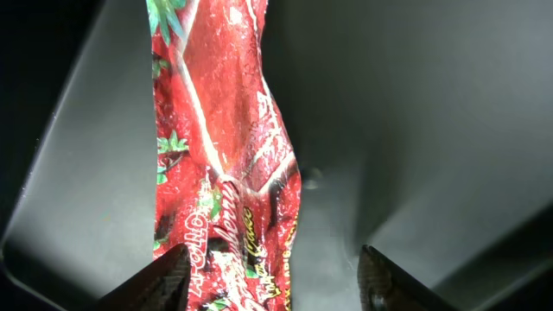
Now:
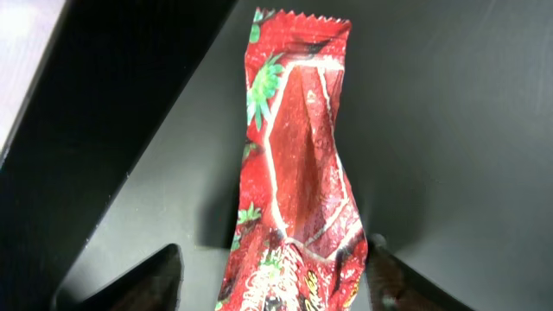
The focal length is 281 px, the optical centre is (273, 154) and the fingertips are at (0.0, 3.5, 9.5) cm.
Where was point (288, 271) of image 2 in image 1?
[227, 211]
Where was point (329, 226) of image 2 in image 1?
[259, 157]
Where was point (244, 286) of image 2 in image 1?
[184, 227]
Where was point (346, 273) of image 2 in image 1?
[282, 209]
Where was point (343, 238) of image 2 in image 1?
[275, 170]
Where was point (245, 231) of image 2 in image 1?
[171, 164]
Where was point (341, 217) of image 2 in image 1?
[272, 148]
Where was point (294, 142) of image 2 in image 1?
[220, 68]
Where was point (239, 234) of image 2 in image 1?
[164, 166]
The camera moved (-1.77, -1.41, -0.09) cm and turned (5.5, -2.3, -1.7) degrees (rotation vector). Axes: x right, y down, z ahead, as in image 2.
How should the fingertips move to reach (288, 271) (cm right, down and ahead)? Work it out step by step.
Match in image 1: (227, 211)
Lens distortion: small
With the camera's turn undone = (227, 211) rotated by (-5.5, 2.3, 1.7) degrees = (235, 238)
Parallax in x = 235 − 288 = -53 px
Pixels from centre = 235 − 273 = -38 px
Depth = (focal length × move right − pixels from centre × move ahead) ÷ parallax = (281 × (-1.77) − (-38) × (-0.09)) ÷ (-53) = (-497.37 − 3.42) ÷ (-53) = -500.79 ÷ (-53) = 9.4 cm
Right of the camera = (x − centre x) × depth ÷ focal length = (288 − 273) × 9.4 ÷ 281 = 0.5 cm
Down from the camera = (y − centre y) × depth ÷ focal length = (271 − 154) × 9.4 ÷ 281 = 3.9 cm
Offset = (right, down, depth) − fingertips = (0.5, 3.9, 9.4) − (0.0, 3.5, 9.5) = (0.5, 0.4, -0.1) cm
Between the fingers? yes
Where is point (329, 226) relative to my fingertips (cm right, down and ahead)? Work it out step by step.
Match in image 1: (259, 157)
Lens distortion: small
With the camera's turn undone = (259, 157) rotated by (-5.5, 2.3, 1.7) degrees = (270, 184)
Parallax in x = 270 − 329 = -59 px
Pixels from centre = 270 − 273 = -3 px
Depth = (focal length × move right − pixels from centre × move ahead) ÷ parallax = (281 × (-1.77) − (-3) × (-0.09)) ÷ (-59) = (-497.37 − 0.27) ÷ (-59) = -497.64 ÷ (-59) = 8.4 cm
Right of the camera = (x − centre x) × depth ÷ focal length = (329 − 273) × 8.4 ÷ 281 = 1.7 cm
Down from the camera = (y − centre y) × depth ÷ focal length = (226 − 154) × 8.4 ÷ 281 = 2.2 cm
Offset = (right, down, depth) − fingertips = (1.7, 2.2, 8.4) − (0.0, 3.5, 9.5) = (1.7, -1.3, -1.1) cm
Between the fingers? maybe
